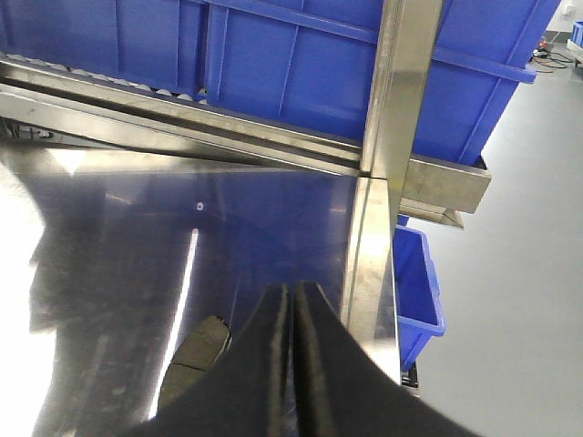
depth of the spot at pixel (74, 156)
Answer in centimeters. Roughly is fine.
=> About 61 cm.
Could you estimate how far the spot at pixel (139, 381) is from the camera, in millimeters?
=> I'd say 337 mm.
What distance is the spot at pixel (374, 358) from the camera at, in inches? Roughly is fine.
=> The spot at pixel (374, 358) sits about 15 in away.
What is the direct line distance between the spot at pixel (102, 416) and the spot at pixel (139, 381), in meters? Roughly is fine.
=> That's roughly 0.03 m.
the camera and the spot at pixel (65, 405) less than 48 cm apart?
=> Yep.
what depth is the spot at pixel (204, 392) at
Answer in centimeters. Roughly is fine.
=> 7 cm or so.
